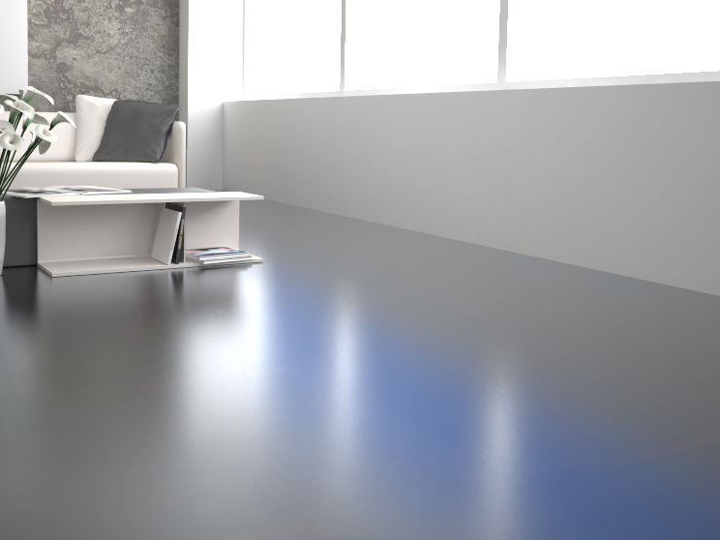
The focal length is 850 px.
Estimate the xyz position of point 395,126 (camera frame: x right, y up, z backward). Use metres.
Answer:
(0.23, 0.94, -5.53)

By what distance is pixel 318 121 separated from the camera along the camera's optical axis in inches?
255

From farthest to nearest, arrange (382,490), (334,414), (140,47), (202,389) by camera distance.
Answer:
(140,47), (202,389), (334,414), (382,490)

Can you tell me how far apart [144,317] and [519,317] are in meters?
1.28

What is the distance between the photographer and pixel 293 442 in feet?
5.92

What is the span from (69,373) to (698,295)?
2472 mm

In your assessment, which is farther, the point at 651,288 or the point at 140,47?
the point at 140,47

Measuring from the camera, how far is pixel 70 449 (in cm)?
174

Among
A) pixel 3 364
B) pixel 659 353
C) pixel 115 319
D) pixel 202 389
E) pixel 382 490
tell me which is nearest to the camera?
pixel 382 490

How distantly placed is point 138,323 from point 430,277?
142cm

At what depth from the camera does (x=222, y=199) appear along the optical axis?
12.8ft

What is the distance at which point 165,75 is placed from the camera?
26.8 ft

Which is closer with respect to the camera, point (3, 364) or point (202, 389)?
point (202, 389)

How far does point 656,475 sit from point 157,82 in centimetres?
729

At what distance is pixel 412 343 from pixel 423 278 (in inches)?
44.6

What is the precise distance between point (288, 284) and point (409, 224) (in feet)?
6.73

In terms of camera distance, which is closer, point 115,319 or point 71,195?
point 115,319

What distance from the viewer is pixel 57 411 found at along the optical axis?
6.41 ft

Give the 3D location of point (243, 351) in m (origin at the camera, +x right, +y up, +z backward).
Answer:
(-0.34, -0.23, -2.49)

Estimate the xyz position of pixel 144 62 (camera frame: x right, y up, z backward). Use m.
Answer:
(-2.08, 2.00, -8.06)

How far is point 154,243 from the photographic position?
13.1 ft

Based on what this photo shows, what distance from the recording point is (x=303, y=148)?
6736 mm

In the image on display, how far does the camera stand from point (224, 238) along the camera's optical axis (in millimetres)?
4255
